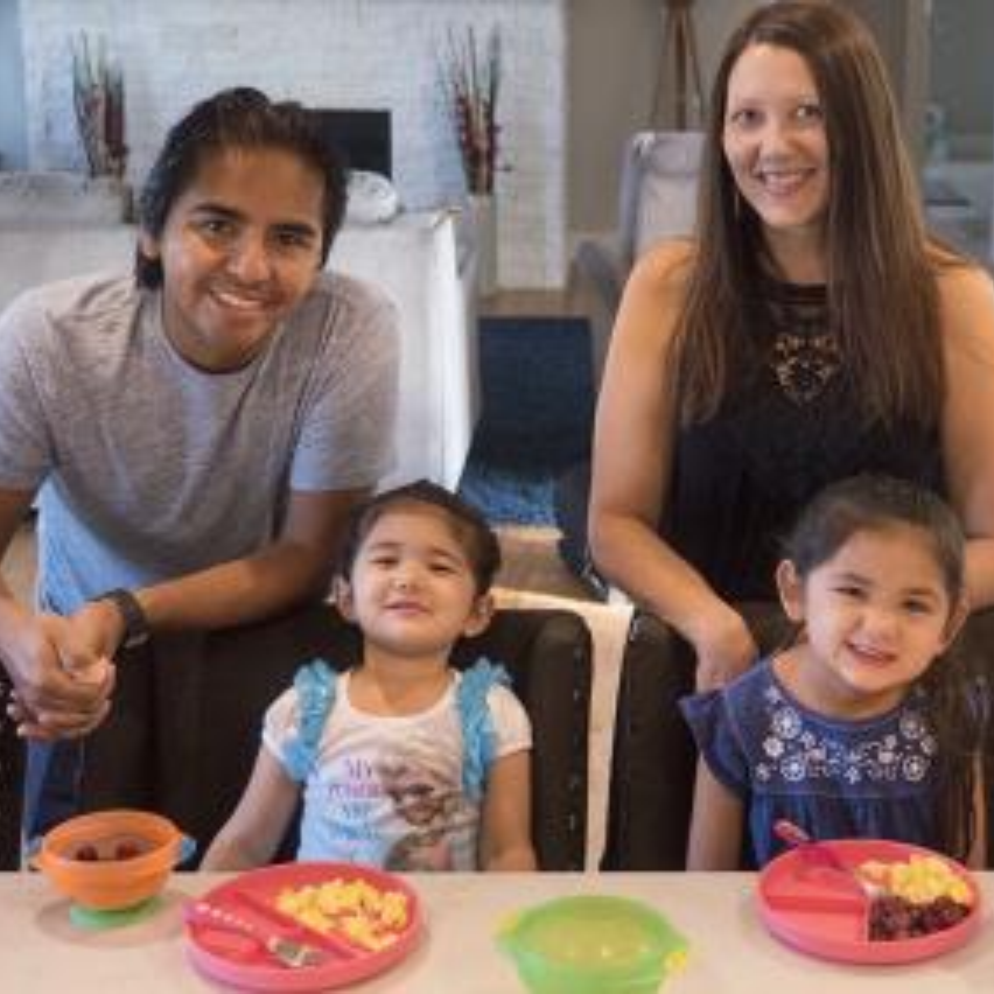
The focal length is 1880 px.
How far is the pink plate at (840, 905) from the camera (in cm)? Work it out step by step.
Edges: (755, 902), (983, 902)
Physical size ~ 16.3 cm
Size in the image = 983 - 755 = 228 px
Depth = focal length * physical size / size in the image = 1880 * 16.3 / 228 = 134.4 cm
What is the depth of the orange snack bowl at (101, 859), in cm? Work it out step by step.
Edges: (35, 858), (183, 858)
Physical size ~ 10.9 cm
Size in the image = 183 - 35 = 148 px
Depth = focal length * physical size / size in the image = 1880 * 10.9 / 148 = 138.5 cm
